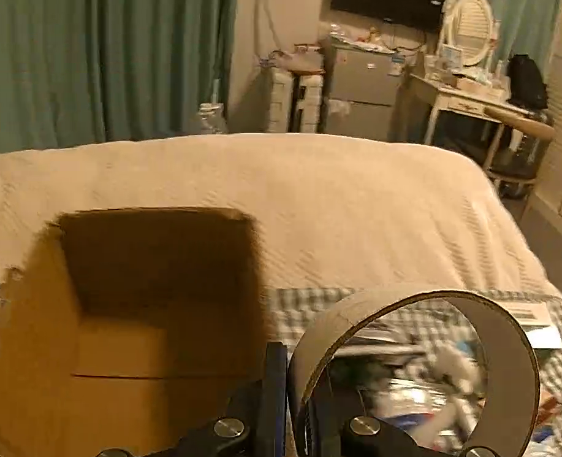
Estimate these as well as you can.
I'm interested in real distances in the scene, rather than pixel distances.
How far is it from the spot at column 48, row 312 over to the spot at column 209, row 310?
6.9 inches
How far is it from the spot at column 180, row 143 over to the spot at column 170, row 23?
65.7 inches
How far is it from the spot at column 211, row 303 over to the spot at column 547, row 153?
104.6 inches
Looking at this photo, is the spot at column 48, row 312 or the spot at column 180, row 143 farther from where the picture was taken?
the spot at column 180, row 143
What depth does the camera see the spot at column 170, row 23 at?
73.2 inches
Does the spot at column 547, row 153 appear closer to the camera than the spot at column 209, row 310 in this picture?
nope
